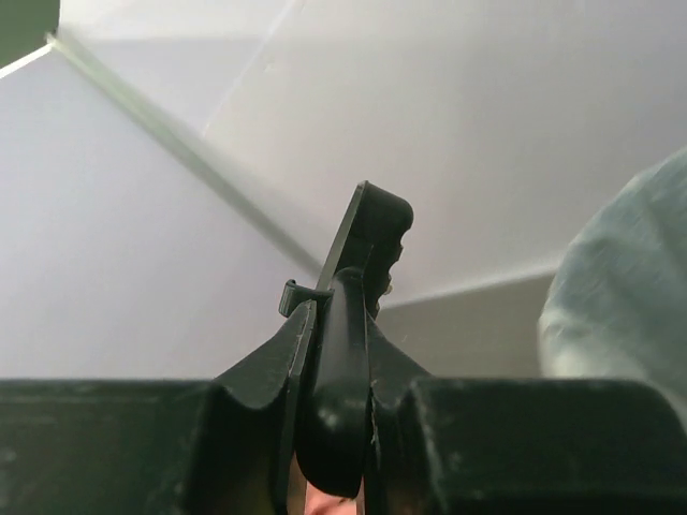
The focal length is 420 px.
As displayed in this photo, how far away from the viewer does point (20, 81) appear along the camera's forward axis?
80.5 cm

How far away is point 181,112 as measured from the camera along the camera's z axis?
88.9 cm

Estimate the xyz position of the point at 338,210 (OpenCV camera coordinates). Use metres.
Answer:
(0.002, -0.109, 0.893)

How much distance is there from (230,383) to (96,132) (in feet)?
3.162

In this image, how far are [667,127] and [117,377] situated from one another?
932 millimetres

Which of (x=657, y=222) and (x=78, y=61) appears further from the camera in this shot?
(x=78, y=61)

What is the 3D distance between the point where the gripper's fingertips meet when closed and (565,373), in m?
0.166

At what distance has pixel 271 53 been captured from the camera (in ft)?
2.212

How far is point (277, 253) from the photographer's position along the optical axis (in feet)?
3.407

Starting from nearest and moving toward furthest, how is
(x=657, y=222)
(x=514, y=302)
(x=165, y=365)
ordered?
(x=657, y=222) → (x=514, y=302) → (x=165, y=365)

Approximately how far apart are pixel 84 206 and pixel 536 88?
31.81 inches

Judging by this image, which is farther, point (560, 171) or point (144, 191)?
point (144, 191)

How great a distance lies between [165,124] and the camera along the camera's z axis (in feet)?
3.101

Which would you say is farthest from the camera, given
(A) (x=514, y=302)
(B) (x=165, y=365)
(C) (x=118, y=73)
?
(C) (x=118, y=73)

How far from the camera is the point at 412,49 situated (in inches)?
22.22

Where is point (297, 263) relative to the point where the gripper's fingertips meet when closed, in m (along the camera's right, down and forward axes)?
(-0.098, -0.015, 0.914)

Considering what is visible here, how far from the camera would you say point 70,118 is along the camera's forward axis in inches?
33.07

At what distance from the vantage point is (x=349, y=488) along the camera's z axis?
2.95 inches

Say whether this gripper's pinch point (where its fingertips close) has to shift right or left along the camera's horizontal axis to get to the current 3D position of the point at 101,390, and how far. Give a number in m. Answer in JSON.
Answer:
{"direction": "left", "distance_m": 0.017}

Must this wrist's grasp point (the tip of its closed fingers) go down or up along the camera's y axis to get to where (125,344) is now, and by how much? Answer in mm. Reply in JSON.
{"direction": "down", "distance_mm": 141}

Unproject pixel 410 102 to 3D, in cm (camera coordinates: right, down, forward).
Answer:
(10.8, -23.7, 62.2)

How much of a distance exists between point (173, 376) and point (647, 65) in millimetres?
890

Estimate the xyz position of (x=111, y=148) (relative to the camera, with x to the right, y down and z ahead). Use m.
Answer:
(-0.472, -0.237, 0.871)

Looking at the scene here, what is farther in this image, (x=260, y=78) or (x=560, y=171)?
(x=260, y=78)

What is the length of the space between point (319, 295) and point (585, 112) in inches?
20.61

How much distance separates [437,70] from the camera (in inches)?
22.36

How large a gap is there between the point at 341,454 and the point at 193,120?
935 mm
